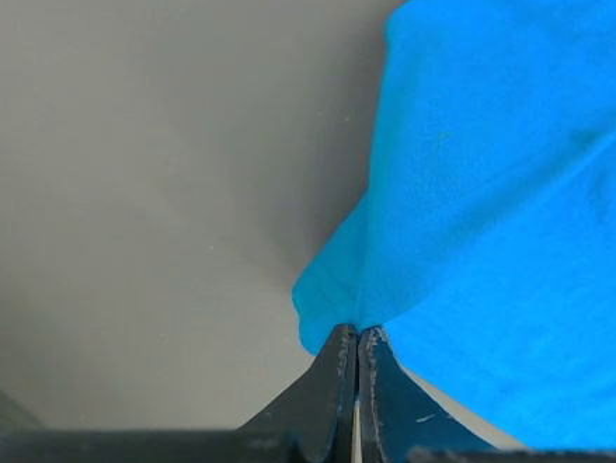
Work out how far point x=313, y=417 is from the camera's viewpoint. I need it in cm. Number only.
8.2
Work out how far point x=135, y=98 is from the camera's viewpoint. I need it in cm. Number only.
33.1
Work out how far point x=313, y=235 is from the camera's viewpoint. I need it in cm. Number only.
32.5
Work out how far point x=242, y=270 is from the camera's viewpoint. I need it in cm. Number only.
33.5
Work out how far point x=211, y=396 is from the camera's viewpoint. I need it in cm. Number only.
35.0
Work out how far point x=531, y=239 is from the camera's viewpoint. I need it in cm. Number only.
30.3
